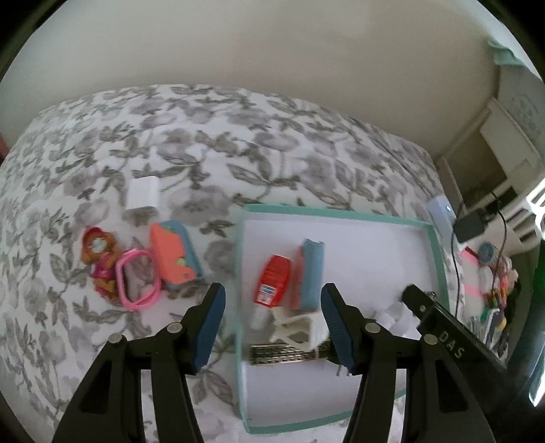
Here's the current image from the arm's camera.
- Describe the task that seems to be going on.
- A gripper seems to be sorting small items into or out of a shallow container.
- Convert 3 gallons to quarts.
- 3 gallons is equal to 12 quarts.
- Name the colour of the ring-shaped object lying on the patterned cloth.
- Pink
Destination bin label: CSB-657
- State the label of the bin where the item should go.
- The item should go in the bin labelled CSB-657.
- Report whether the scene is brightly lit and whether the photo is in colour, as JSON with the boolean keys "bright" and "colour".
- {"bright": true, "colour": true}
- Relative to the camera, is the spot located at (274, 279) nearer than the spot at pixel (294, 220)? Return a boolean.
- True
